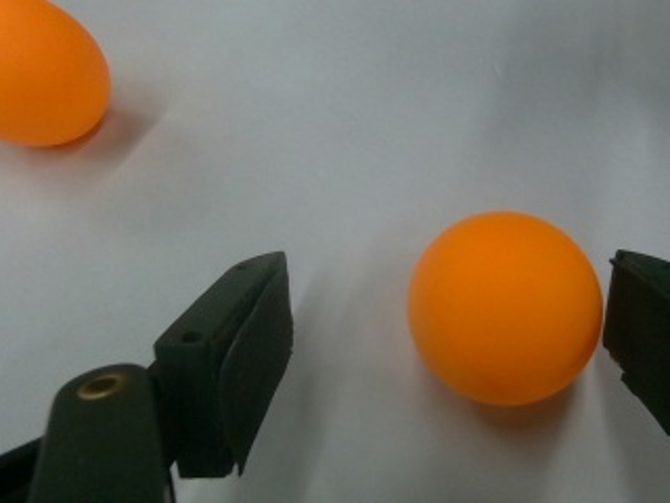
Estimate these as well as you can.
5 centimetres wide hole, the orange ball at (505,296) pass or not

Yes.

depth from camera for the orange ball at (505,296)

3.2 inches.

